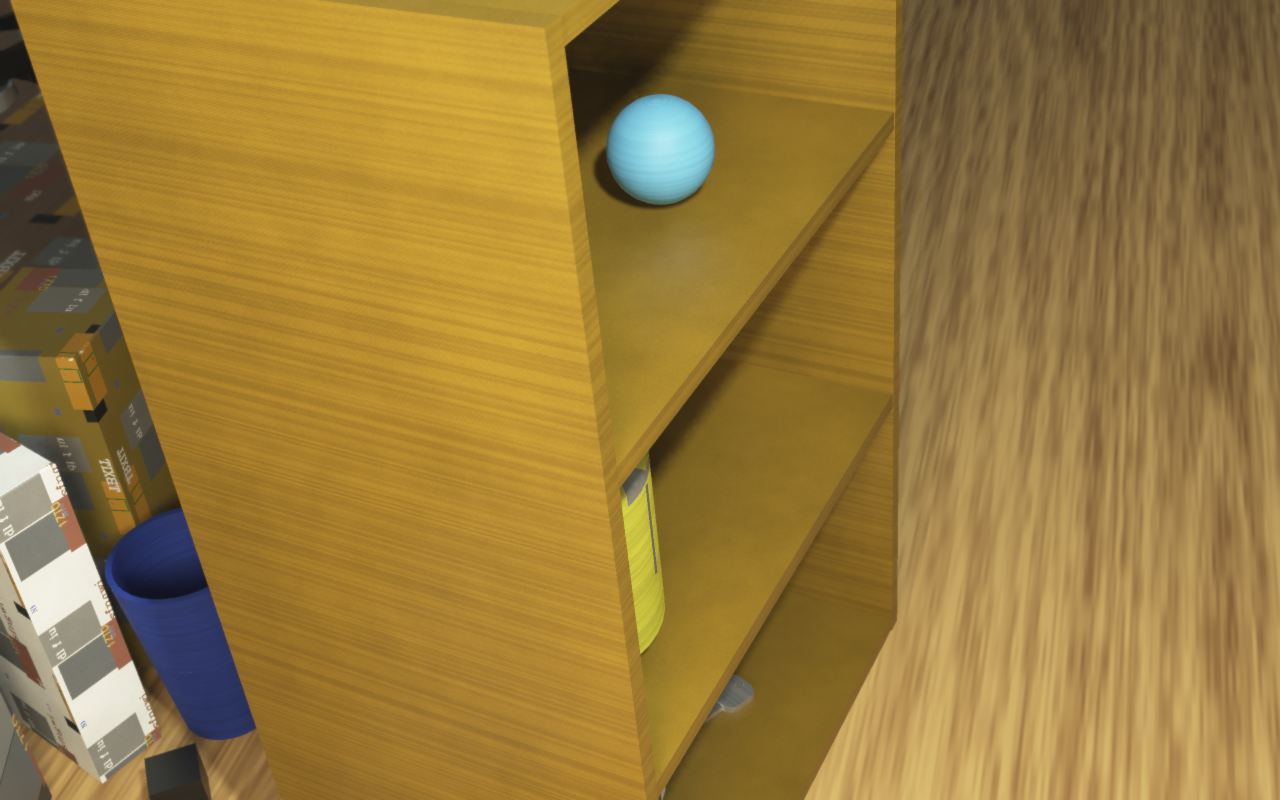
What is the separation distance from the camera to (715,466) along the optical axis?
68.4 cm

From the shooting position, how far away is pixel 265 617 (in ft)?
1.922

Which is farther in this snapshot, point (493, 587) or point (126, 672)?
point (126, 672)

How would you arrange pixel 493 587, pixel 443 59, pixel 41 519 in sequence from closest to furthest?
pixel 443 59 < pixel 493 587 < pixel 41 519

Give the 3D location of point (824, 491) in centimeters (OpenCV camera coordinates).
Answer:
(7.7, 3.8, 66.4)

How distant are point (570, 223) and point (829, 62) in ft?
0.852

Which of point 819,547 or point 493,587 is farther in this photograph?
point 819,547

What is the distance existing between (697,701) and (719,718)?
0.183 metres

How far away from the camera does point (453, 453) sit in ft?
1.581

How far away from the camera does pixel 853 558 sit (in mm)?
784

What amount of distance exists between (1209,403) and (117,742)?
62.7cm

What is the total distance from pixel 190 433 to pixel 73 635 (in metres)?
0.230

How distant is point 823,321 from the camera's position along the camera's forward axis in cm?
70.9

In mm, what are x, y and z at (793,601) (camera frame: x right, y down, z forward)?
(79, 103, 813)

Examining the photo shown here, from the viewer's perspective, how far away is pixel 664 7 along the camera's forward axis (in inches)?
25.72

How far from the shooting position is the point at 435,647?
1.791ft

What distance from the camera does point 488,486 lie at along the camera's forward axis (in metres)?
0.483
